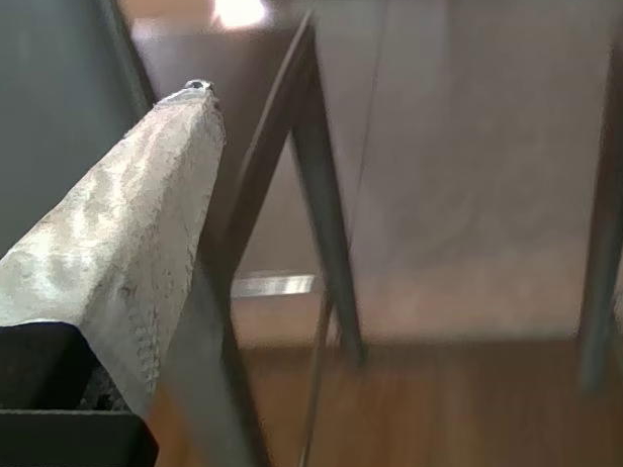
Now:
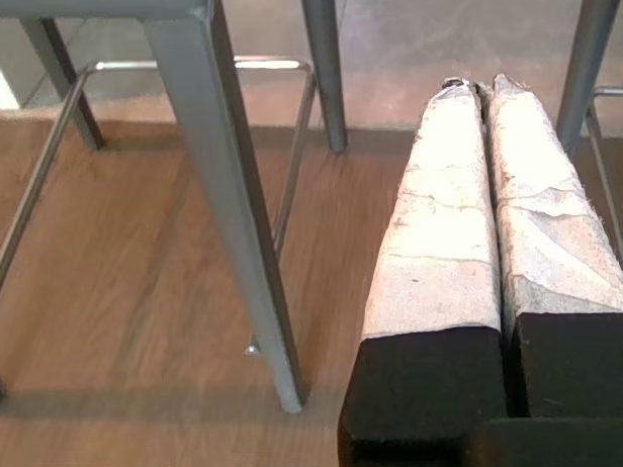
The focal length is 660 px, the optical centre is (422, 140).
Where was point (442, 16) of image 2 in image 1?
[454, 207]
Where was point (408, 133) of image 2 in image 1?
[427, 341]
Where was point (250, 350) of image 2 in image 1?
out of view
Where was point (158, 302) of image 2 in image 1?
out of view
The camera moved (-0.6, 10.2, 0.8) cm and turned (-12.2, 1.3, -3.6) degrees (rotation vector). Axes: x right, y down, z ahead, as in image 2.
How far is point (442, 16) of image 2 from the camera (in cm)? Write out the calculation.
In image 1: (454, 207)
Lens distortion: small
Without the rotation = (454, 207) rotated by (12.2, -1.3, 3.6) degrees = (439, 67)
Shift in y = 67 - 16 = 51 px
Pixels from centre = 67 - 140 = -73 px
Depth = (focal length * move down - pixels from centre * move ahead) / shift = (660 * 10.2 - (-73) * 0.8) / 51 = (6732 - (-58.4)) / 51 = 6790.4 / 51 = 133.1 cm
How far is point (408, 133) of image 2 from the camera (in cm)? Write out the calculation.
In image 1: (427, 341)
Lens distortion: small
Without the rotation = (427, 341) rotated by (12.2, -1.3, 3.6) degrees = (404, 194)
Shift in y = 194 - 133 = 61 px
Pixels from centre = 194 - 140 = 54 px
Depth = (focal length * move down - pixels from centre * move ahead) / shift = (660 * 10.2 - 54 * 0.8) / 61 = (6732 - 43.2) / 61 = 6688.8 / 61 = 109.7 cm
